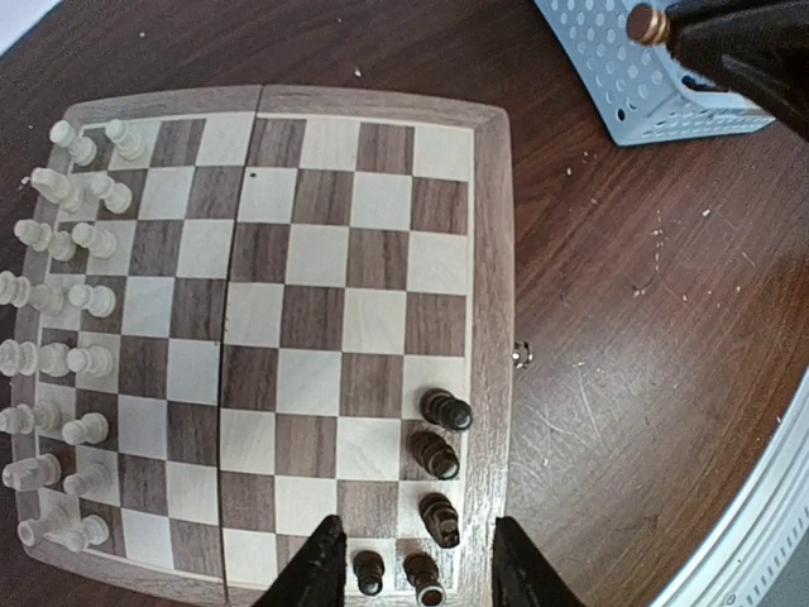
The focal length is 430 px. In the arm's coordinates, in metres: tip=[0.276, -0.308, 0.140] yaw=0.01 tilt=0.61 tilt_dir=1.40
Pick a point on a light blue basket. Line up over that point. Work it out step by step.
Light blue basket: at (638, 91)
Spot straight below the gripper: (392, 463)
Gap right in the picture: about 0.143 m
Gap up in the picture: about 0.210 m
Picture right, in the arm's axes = (cos(yaw), sin(yaw)) = (cos(0.01), sin(0.01)) = (1.000, 0.010)
Picture up, in the arm's axes = (-sin(yaw), cos(yaw)) = (-0.010, 1.000)
Move = gap right * picture right + gap up * picture up = 0.143 * (1.000, 0.010) + 0.210 * (-0.010, 1.000) = (0.141, 0.211) m
Target = tip + move = (0.276, -0.308) + (0.141, 0.211) = (0.417, -0.097) m
Length of the move = sqrt(0.141^2 + 0.211^2) = 0.254 m
Lined up already (within 0.02 m)? 0.254 >= 0.02, so no
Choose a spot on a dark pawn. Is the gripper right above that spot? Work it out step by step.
Dark pawn: at (443, 410)
Spot straight below the gripper: (392, 463)
Gap right in the picture: about 0.016 m
Gap up in the picture: about 0.029 m
Picture right, in the arm's axes = (cos(yaw), sin(yaw)) = (cos(0.01), sin(0.01)) = (1.000, 0.010)
Picture up, in the arm's axes = (-sin(yaw), cos(yaw)) = (-0.010, 1.000)
Move = gap right * picture right + gap up * picture up = 0.016 * (1.000, 0.010) + 0.029 * (-0.010, 1.000) = (0.016, 0.029) m
Target = tip + move = (0.276, -0.308) + (0.016, 0.029) = (0.292, -0.279) m
Length of the move = sqrt(0.016^2 + 0.029^2) = 0.033 m
Lined up (within 0.02 m)? 0.033 >= 0.02, so no
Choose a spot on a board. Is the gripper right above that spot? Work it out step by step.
Board: at (310, 271)
Spot straight below the gripper: (392, 463)
Gap right in the picture: about -0.041 m
Gap up in the picture: about 0.091 m
Picture right, in the arm's axes = (cos(yaw), sin(yaw)) = (cos(0.01), sin(0.01)) = (1.000, 0.010)
Picture up, in the arm's axes = (-sin(yaw), cos(yaw)) = (-0.010, 1.000)
Move = gap right * picture right + gap up * picture up = -0.041 * (1.000, 0.010) + 0.091 * (-0.010, 1.000) = (-0.042, 0.091) m
Target = tip + move = (0.276, -0.308) + (-0.042, 0.091) = (0.234, -0.217) m
Length of the move = sqrt((-0.042)^2 + 0.091^2) = 0.100 m
Lined up (within 0.02 m)? 0.100 >= 0.02, so no
